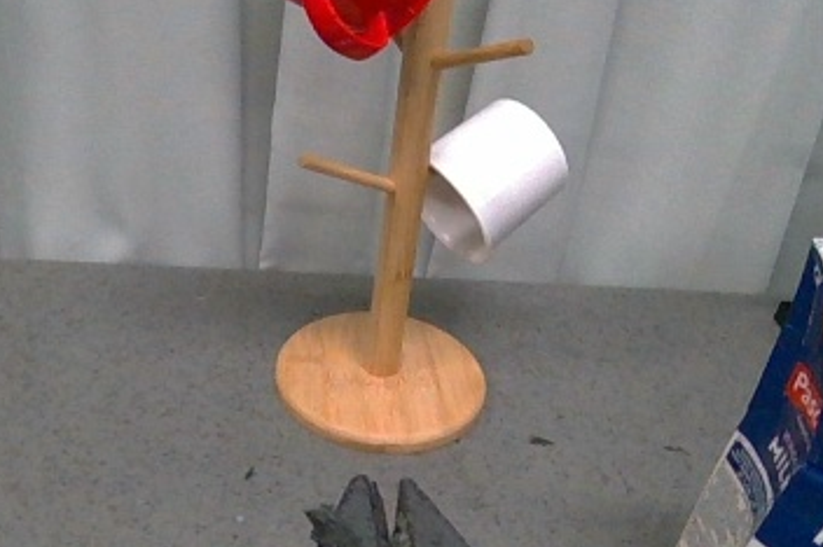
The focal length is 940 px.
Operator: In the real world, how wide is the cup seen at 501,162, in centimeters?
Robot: 6.3
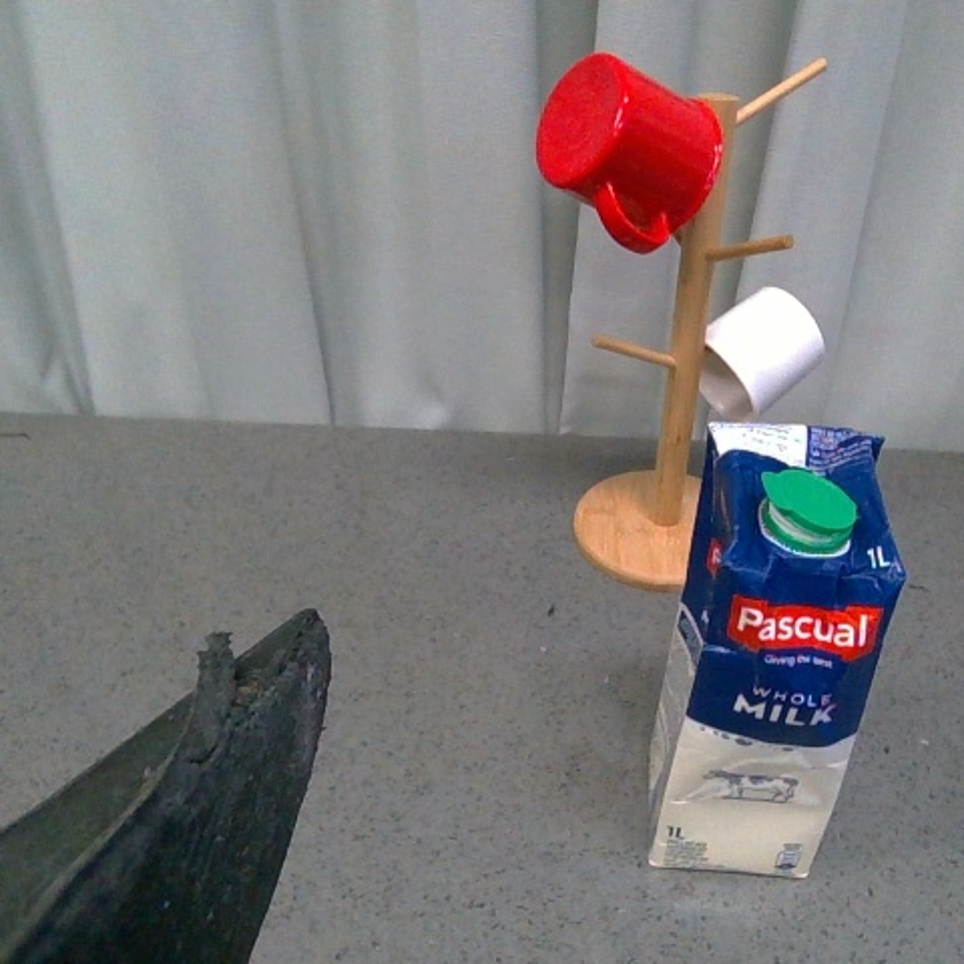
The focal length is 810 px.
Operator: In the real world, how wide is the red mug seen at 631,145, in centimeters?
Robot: 6.6
